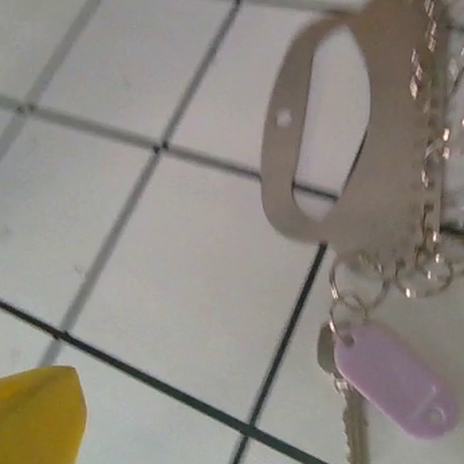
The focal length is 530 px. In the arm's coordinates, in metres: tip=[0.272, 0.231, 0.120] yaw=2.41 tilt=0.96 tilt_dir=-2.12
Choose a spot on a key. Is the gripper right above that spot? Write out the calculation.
Key: at (354, 404)
Spot straight below the gripper: (385, 428)
Offset right in the image ≈ -0.011 m
Offset up in the image ≈ 0.009 m
Image right, in the arm's axes = (cos(yaw), sin(yaw)) = (cos(2.41), sin(2.41)) = (-0.744, 0.668)
Image up, in the arm's axes = (-sin(yaw), cos(yaw)) = (-0.668, -0.744)
Move = offset right × image right + offset up × image up = -0.011 × (-0.744, 0.668) + 0.009 × (-0.668, -0.744) = (0.002, -0.014) m
New position = tip + move = (0.272, 0.231) + (0.002, -0.014) = (0.274, 0.217) m
Length of the move = √(0.002² + (-0.014)²) = 0.014 m
Lined up (within 0.02 m)? 0.014 < 0.02, so yes
